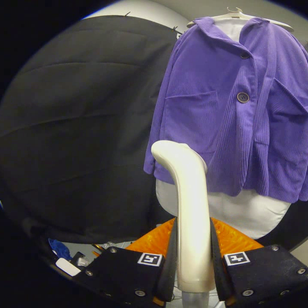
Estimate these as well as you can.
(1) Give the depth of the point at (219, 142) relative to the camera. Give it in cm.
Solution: Approximately 22.7 cm
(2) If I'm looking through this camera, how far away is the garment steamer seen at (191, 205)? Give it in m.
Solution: Approximately 0.115 m
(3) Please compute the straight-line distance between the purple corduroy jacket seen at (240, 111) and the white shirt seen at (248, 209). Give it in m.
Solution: Approximately 0.211 m
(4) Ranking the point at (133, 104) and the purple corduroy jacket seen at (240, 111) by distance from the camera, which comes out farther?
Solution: The point at (133, 104)
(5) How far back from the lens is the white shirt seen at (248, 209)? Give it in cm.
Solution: Approximately 20.2 cm
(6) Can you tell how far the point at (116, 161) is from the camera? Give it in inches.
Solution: Approximately 33.9 in
